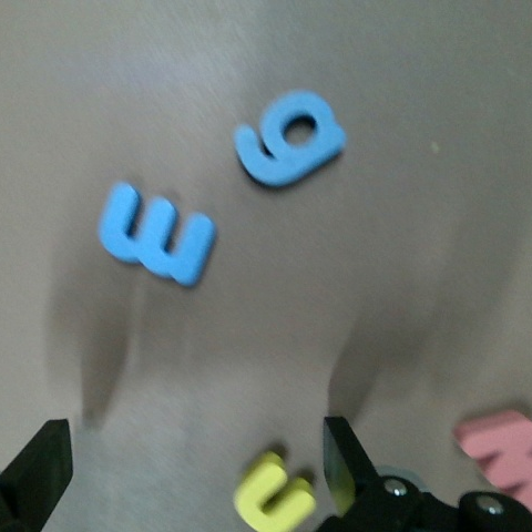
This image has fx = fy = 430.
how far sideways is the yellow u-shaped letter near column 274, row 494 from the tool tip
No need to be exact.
right: 29 millimeters
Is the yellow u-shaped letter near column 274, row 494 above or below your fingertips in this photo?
below
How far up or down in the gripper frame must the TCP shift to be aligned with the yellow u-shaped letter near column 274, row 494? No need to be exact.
down: 25 millimeters
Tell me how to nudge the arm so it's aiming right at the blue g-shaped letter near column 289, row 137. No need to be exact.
right: 32 millimeters / up: 105 millimeters
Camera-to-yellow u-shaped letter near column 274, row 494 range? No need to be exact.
approx. 160 millimeters
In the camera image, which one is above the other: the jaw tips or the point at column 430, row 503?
the jaw tips
